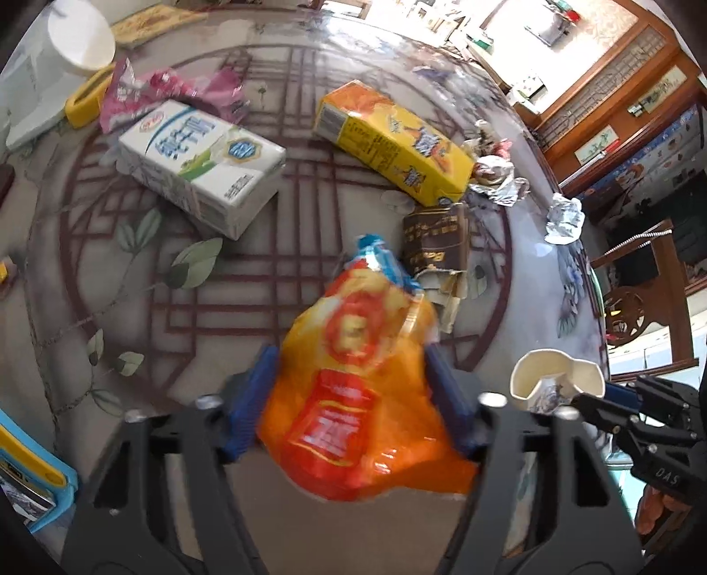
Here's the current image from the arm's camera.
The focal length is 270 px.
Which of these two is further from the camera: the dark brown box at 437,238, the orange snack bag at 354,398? It's the dark brown box.
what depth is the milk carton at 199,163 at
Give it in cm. 12.2 centimetres or so.
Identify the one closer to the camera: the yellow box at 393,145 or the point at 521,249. Should be the yellow box at 393,145.
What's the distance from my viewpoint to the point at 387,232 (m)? Roughly 0.195 metres.
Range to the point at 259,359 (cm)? About 9.7 centimetres from the camera.
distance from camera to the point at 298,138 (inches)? The depth is 7.9 inches.
